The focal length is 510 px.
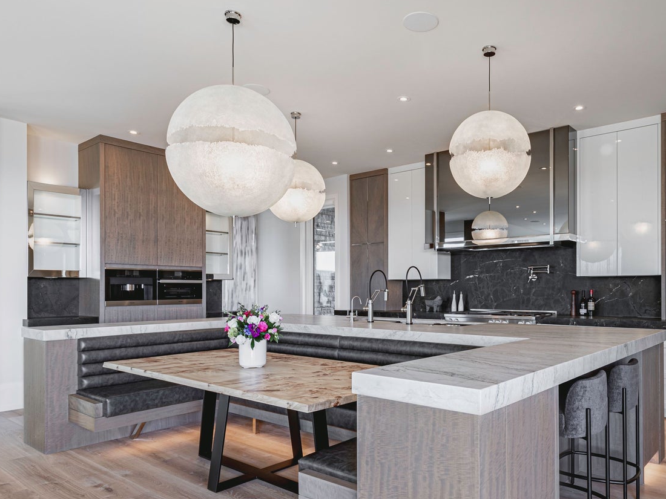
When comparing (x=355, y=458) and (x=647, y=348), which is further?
(x=647, y=348)

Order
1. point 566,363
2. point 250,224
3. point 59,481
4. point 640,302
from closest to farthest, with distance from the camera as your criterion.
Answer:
point 566,363
point 59,481
point 640,302
point 250,224

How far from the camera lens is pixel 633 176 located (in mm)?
4599

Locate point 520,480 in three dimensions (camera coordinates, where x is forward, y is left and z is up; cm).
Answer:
(152, -59, -73)

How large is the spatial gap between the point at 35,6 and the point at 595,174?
4.61 metres

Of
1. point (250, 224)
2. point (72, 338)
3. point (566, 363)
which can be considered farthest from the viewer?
point (250, 224)

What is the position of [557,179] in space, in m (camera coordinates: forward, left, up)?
(4.92, -2.24, 0.70)

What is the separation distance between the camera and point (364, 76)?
13.2 feet

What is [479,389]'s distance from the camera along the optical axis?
4.31 feet

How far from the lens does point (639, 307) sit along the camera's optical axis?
473 centimetres

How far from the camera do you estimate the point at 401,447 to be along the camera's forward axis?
1.49m

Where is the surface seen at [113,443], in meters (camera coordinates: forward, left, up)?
(3.95, 1.59, -1.44)

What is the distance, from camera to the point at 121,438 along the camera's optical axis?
4064 mm

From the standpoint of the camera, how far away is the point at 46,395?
372 cm

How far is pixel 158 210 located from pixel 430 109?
3353 millimetres

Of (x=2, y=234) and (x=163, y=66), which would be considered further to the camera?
(x=2, y=234)

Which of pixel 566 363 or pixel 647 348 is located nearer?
pixel 566 363

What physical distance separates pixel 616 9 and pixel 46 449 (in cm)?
459

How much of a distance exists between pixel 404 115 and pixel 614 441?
133 inches

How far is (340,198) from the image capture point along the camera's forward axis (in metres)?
7.58

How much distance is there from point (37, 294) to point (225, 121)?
4454 millimetres

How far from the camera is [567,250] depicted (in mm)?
5315

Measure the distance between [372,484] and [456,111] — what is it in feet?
12.6
